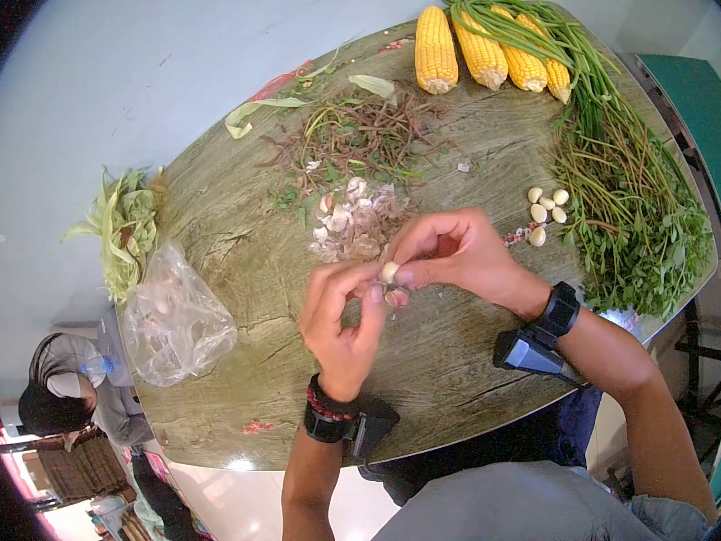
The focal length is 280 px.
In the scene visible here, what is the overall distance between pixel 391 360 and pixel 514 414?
0.163 metres

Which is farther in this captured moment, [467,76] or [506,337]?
[467,76]

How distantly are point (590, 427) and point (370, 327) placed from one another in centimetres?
54.2

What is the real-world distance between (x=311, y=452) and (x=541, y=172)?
422 mm

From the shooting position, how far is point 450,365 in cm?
28.2

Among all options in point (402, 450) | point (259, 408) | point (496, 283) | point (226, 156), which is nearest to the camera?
point (496, 283)

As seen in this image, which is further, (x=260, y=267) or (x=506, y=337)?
(x=260, y=267)

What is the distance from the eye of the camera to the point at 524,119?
0.268 meters

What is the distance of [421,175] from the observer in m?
0.302

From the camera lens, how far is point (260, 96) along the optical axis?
387 millimetres

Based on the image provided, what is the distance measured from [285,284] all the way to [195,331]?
0.611ft

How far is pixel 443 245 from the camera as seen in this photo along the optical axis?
255 millimetres

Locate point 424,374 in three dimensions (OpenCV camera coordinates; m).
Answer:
(0.070, 0.116, 0.289)

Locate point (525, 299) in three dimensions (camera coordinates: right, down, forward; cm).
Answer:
(14.5, 2.6, 21.3)

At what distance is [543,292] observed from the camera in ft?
0.684

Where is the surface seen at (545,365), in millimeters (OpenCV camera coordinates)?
(177, 94, 214)

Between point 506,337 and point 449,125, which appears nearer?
point 506,337

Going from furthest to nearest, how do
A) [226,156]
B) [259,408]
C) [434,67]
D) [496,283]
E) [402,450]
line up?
[226,156], [259,408], [402,450], [434,67], [496,283]

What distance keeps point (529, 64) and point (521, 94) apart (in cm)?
5.4

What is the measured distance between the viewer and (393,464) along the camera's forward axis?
17.06 inches

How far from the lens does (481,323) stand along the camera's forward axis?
275 millimetres

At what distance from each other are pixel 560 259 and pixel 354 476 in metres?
0.594

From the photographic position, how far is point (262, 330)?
0.352 meters
